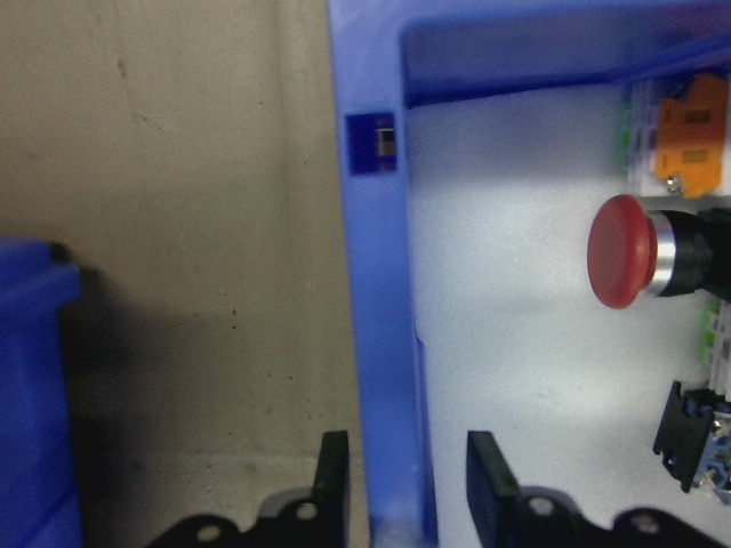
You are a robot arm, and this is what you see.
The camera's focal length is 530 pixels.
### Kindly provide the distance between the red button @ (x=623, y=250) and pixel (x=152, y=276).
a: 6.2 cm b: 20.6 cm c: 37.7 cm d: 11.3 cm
b

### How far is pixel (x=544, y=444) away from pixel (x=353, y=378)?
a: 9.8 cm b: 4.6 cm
a

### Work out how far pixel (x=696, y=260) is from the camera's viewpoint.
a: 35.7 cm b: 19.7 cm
b

